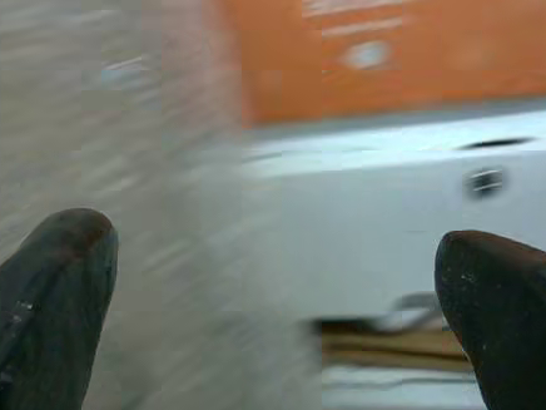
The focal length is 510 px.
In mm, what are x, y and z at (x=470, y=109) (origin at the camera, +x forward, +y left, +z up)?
(345, -130, 63)

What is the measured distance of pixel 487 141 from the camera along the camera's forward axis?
34.4 centimetres

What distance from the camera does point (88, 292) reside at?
0.265ft

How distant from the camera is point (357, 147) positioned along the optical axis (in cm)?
36.1

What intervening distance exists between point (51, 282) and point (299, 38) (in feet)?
0.93

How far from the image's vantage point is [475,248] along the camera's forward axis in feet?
0.30

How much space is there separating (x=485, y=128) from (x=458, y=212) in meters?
0.06

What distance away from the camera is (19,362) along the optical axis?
0.193ft

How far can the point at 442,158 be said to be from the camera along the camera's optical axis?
1.131 ft

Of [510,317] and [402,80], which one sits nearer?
[510,317]

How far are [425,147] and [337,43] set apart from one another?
0.302 feet

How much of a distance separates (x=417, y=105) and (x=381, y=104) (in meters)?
0.02

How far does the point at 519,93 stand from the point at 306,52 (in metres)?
0.14

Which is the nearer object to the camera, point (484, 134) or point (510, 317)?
point (510, 317)

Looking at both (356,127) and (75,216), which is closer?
(75,216)

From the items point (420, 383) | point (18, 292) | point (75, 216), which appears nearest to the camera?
point (18, 292)

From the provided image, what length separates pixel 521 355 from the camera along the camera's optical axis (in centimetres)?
7.5

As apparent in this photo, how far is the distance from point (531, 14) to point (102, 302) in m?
0.31

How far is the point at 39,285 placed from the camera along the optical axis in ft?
0.22

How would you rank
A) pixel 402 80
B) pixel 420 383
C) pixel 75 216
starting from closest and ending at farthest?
pixel 75 216 < pixel 402 80 < pixel 420 383

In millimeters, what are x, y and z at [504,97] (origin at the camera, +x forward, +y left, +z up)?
(336, -147, 69)

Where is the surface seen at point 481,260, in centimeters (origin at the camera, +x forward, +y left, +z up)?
(8.9, -3.6, -0.9)

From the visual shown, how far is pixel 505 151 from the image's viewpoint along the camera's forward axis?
1.107 feet
